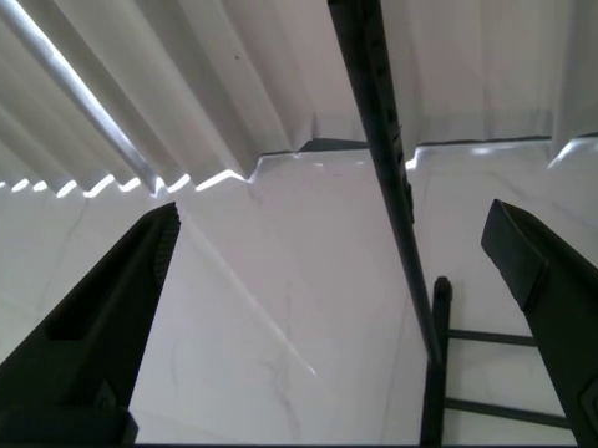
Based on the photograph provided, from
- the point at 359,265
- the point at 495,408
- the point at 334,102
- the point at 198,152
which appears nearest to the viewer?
the point at 495,408

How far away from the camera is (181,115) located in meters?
1.31

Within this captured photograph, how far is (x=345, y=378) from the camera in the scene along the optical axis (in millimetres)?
859

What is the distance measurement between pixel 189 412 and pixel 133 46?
0.98 meters

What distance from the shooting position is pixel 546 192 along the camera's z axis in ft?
3.26

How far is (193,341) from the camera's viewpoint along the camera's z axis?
1.05 metres

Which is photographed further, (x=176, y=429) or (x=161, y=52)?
(x=161, y=52)

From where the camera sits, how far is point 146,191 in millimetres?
1514

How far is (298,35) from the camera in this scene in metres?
1.08

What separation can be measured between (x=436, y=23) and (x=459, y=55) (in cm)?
10.6

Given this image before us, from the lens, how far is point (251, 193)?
4.386ft

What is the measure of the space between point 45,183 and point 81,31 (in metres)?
0.92

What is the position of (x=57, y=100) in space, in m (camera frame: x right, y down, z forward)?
(-0.823, -0.424, 1.373)

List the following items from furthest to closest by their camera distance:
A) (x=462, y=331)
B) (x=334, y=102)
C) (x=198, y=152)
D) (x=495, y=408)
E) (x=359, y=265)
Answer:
(x=198, y=152), (x=334, y=102), (x=359, y=265), (x=462, y=331), (x=495, y=408)

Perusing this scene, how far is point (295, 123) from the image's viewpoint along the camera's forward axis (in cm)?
132.8

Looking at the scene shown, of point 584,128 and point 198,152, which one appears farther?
point 198,152

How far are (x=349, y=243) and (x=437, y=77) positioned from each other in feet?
1.63

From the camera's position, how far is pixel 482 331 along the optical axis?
2.722 ft

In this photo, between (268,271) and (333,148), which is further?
(333,148)

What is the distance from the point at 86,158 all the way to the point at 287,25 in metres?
1.02

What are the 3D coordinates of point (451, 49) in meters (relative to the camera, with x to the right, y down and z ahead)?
(0.377, -0.432, 0.995)

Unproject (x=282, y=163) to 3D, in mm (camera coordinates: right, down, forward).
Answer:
(-57, -203, 1373)

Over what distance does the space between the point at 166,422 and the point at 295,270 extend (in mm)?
478
